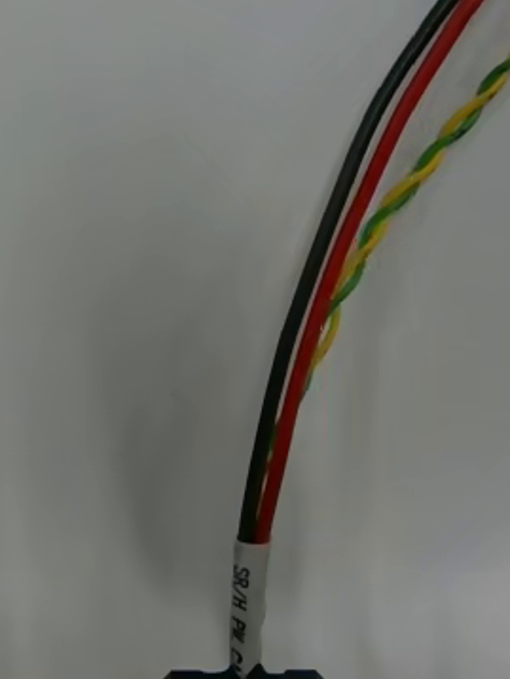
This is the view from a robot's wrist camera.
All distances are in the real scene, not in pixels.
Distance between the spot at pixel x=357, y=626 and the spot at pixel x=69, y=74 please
92 mm

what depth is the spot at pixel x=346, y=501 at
112 mm

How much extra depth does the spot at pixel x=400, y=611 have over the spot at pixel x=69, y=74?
24 mm

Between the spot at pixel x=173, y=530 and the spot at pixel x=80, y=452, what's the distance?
19 mm

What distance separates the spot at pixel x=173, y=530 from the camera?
116 mm

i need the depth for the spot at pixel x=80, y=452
113 mm

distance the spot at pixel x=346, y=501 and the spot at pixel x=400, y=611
22 mm

